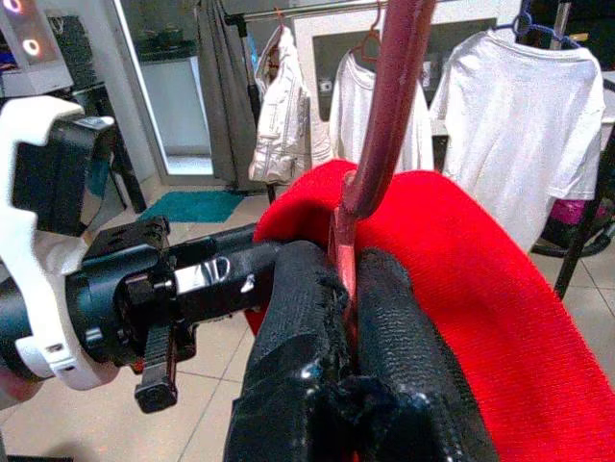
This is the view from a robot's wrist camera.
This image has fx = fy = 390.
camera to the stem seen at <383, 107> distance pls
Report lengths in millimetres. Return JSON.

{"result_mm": 57}

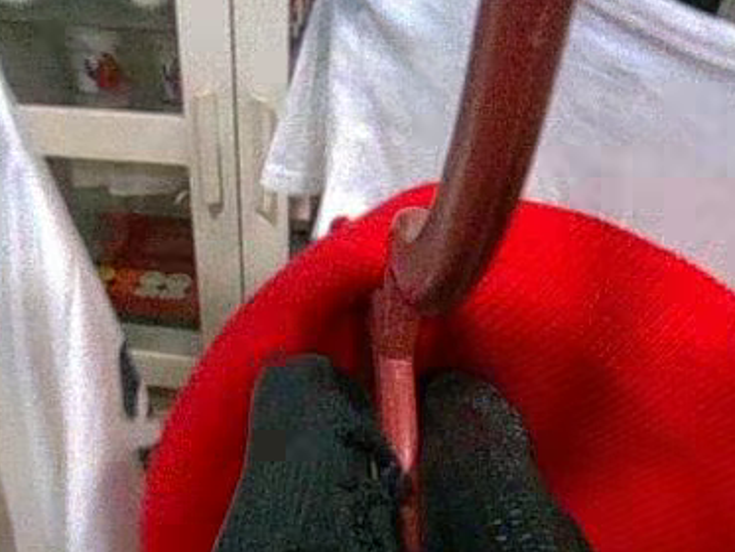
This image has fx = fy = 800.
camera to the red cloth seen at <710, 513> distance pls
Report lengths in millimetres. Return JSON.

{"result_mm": 98}

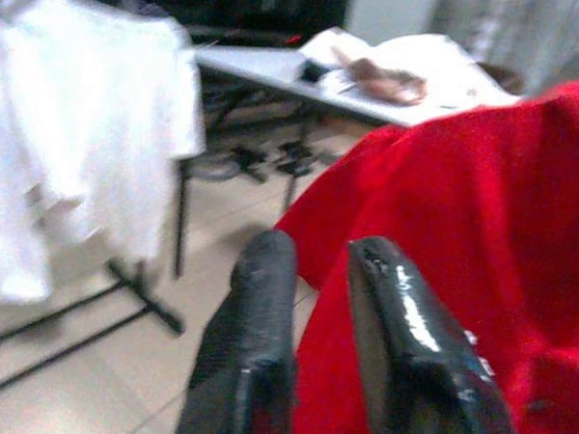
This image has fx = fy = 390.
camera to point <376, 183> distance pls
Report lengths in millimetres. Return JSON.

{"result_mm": 246}

